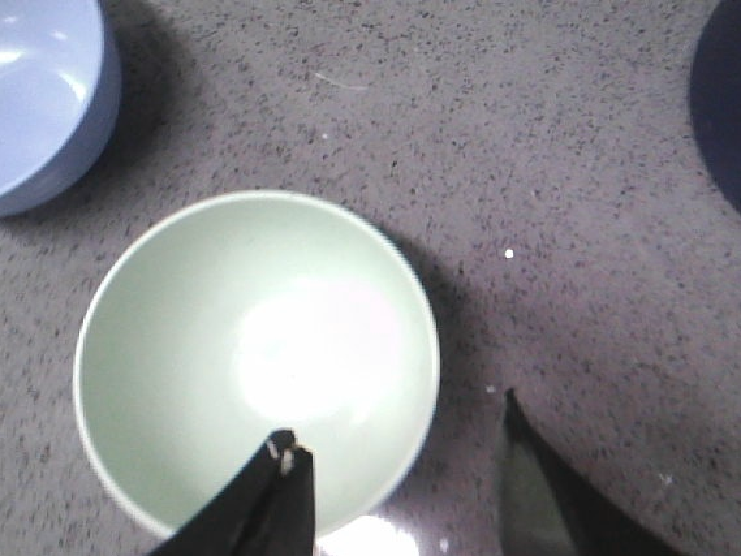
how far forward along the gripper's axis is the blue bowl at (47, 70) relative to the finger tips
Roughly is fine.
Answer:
24 cm
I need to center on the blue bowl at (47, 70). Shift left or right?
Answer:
left
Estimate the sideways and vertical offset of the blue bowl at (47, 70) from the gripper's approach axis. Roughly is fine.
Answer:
left: 17 cm; up: 6 cm
